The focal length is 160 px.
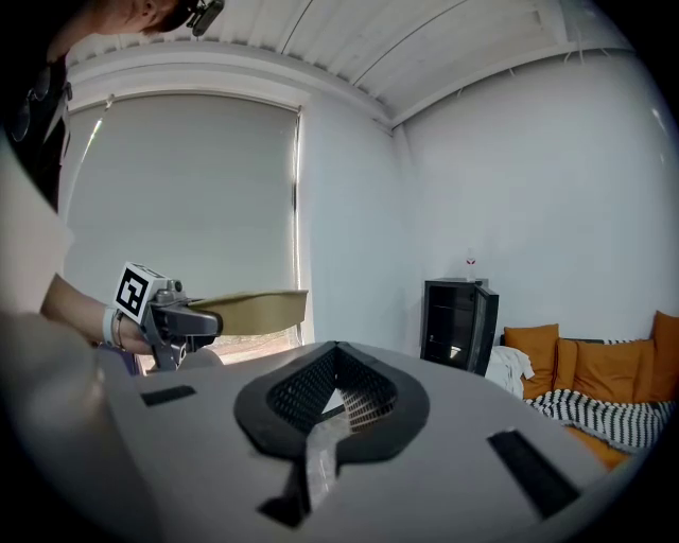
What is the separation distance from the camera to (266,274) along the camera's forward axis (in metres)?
1.020

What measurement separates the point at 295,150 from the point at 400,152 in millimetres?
1124

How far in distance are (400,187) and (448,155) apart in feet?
1.828

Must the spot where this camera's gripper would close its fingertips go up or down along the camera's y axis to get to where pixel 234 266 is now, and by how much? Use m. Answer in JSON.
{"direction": "up", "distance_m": 0.060}

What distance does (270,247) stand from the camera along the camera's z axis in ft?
3.388

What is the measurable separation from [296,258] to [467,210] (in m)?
1.407

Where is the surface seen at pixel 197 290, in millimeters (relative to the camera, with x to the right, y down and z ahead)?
(-875, 137, 791)

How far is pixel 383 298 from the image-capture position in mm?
1301

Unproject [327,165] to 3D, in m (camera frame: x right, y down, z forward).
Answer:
(-0.092, -0.739, 1.045)

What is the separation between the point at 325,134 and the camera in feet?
3.411

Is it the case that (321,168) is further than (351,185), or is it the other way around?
(351,185)

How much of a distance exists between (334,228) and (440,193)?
1.038 m

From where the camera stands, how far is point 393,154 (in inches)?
58.09

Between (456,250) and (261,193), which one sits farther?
(456,250)

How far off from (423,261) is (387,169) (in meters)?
0.970

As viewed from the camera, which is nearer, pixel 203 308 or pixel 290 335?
pixel 203 308

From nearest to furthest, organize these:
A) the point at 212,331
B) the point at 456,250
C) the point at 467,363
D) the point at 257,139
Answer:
the point at 212,331 → the point at 467,363 → the point at 257,139 → the point at 456,250

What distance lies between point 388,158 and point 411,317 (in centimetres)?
163.3

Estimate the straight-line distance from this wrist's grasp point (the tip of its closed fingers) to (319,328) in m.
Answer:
0.949

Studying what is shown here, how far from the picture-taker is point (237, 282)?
919 millimetres

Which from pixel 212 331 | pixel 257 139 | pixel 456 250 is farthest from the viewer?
pixel 456 250

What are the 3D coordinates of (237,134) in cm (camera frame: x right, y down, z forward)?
(-76.9, -100.1, 86.3)

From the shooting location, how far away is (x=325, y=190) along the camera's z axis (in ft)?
3.378

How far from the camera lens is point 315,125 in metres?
0.960

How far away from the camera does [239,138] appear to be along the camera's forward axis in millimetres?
876

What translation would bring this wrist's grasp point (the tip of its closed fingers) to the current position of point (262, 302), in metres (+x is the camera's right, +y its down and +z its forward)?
(-0.083, -0.012, 0.067)

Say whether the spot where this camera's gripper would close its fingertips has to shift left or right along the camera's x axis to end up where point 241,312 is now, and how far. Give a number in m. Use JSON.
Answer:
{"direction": "left", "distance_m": 0.108}
